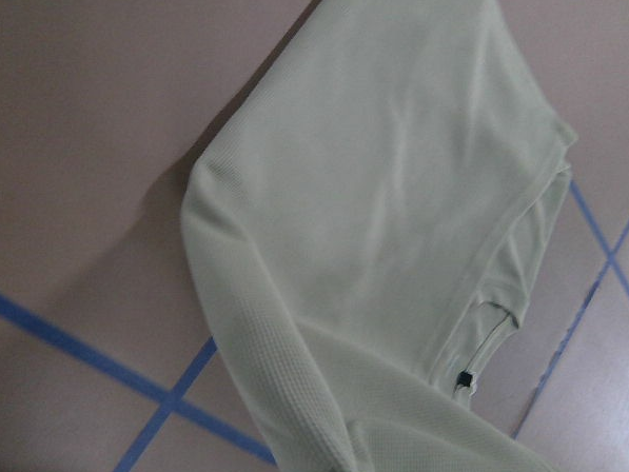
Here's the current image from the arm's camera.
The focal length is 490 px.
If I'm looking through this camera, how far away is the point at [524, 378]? I'd say 50.6 cm.
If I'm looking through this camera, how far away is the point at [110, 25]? I'd say 25.9 cm.
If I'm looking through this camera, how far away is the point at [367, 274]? I'd say 36.3 cm.
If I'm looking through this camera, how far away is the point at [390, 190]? I'd say 36.3 cm.
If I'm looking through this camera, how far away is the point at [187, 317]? I'd say 30.6 cm.
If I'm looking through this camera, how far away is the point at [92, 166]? I'd say 26.6 cm.
